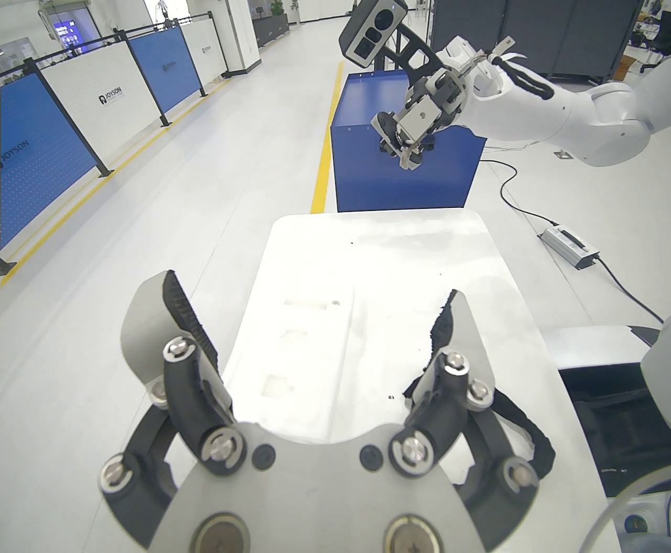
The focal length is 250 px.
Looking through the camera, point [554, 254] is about one hundred thirty-three centimetres away.
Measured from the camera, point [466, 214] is sixty-nine centimetres away.
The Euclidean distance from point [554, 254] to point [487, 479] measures one hundred eighty centimetres.
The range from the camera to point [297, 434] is thirty-seven centimetres.
